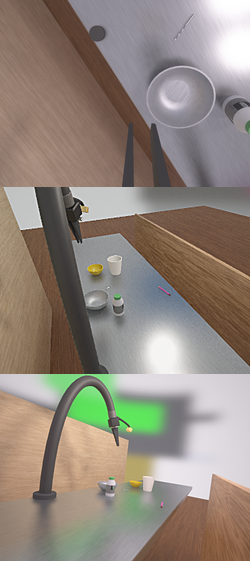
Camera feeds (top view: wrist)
| the cap at [97, 33] distance along gripper axis | 282 mm |
| the drill bit at [185, 26] distance along gripper axis | 278 mm |
| the bottle at [238, 112] distance along gripper axis | 161 mm |
| the bowl at [180, 97] distance along gripper axis | 227 mm |
